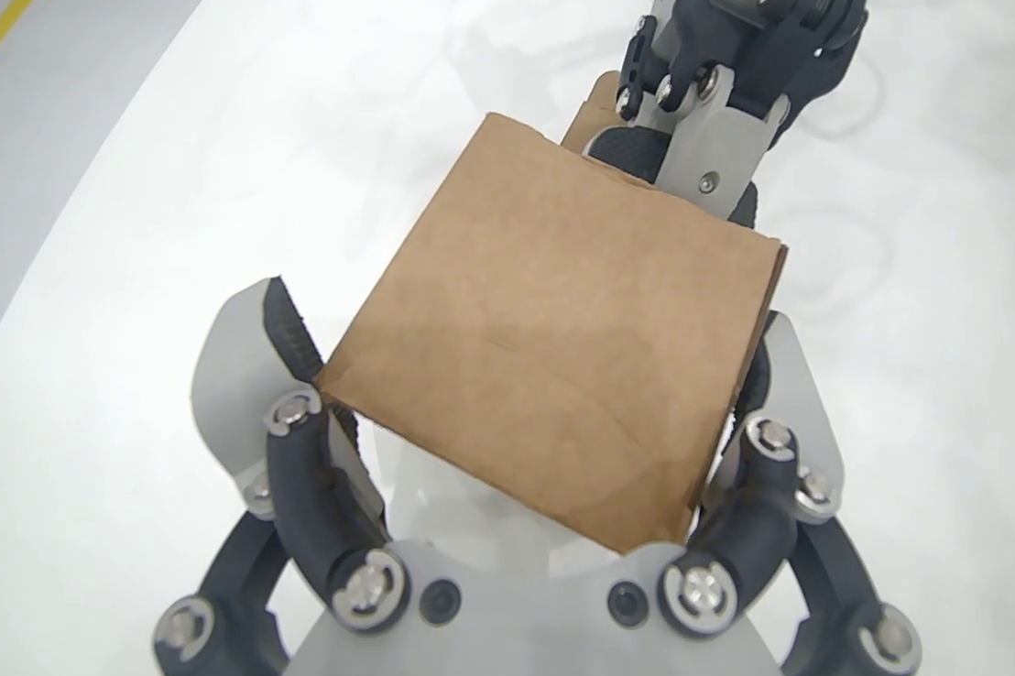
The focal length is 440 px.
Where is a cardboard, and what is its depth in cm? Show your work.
Position in the image: (562, 327)
Opposite edges: (400, 248), (727, 412)
Span in pixels = sqrt((727 - 400)^2 + (412 - 248)^2) = 366 px
Real span: about 8.0 cm
Distance = focal length * real span / span in pixels = 440 * 8.0 / 366 = 9.6 cm
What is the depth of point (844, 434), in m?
0.17
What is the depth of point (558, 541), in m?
0.15
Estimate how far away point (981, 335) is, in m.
0.18
